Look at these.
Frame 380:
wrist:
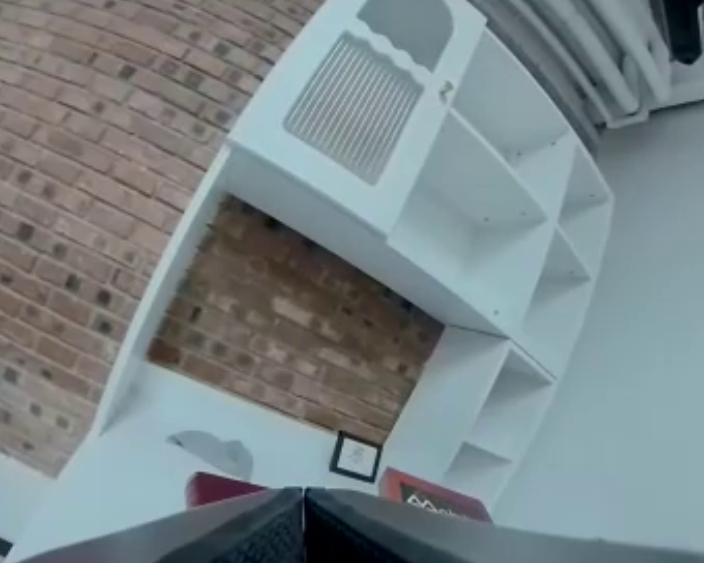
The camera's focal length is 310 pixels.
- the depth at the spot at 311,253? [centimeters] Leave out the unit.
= 82.3
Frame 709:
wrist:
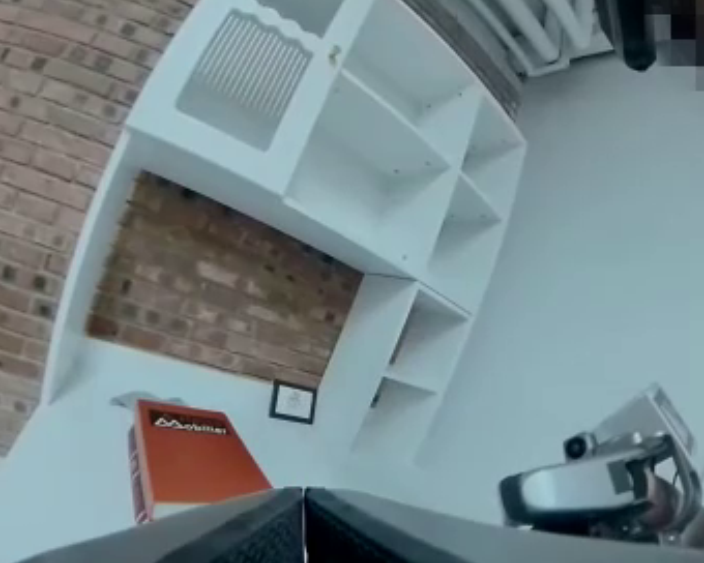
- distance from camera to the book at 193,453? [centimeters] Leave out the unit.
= 35.8
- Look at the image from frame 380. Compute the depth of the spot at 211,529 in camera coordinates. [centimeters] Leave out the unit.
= 6.1
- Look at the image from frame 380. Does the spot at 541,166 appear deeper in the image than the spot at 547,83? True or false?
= False
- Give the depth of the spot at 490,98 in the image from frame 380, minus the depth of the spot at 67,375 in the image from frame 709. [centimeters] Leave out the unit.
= 37.6
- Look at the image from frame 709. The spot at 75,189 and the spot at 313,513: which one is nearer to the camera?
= spot at 313,513
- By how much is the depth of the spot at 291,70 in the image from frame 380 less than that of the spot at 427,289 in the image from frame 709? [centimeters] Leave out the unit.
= 36.5
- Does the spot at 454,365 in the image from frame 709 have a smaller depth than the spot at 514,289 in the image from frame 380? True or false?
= False
